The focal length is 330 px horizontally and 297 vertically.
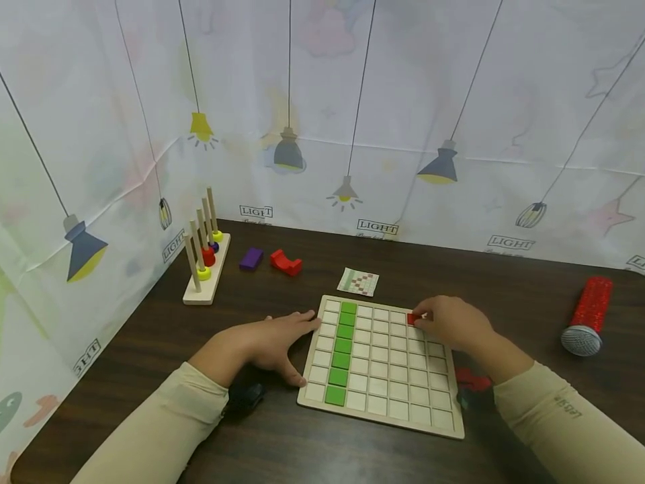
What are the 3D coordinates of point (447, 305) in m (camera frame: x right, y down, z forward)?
(0.177, 0.101, 0.476)

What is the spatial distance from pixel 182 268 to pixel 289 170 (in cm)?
31.6

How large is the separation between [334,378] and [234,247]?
0.412 meters

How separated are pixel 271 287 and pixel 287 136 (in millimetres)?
331

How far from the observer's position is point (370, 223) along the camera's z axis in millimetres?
768

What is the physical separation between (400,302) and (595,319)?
31.3 centimetres

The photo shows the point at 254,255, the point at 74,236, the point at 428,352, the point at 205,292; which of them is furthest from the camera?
the point at 254,255

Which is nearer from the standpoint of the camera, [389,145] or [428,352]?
[428,352]

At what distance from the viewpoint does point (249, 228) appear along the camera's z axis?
2.656 ft

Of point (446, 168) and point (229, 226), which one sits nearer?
point (446, 168)

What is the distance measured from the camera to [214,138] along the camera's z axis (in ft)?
2.217

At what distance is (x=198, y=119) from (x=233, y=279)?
14.29 inches

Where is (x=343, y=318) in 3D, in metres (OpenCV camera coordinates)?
(0.036, 0.148, 0.578)

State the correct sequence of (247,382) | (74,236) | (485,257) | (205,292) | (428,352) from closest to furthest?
(74,236) < (247,382) < (428,352) < (205,292) < (485,257)

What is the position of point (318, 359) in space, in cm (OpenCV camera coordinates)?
(-0.6, 20.1, 50.9)

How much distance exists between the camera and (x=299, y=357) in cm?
51.2

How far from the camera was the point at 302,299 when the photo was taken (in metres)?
0.611

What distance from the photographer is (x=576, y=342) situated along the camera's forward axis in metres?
0.533

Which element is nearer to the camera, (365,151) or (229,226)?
(365,151)

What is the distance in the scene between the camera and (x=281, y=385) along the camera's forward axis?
466mm

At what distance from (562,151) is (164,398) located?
72.2 cm

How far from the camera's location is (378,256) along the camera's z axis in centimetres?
74.3

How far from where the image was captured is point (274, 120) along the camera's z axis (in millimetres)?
634
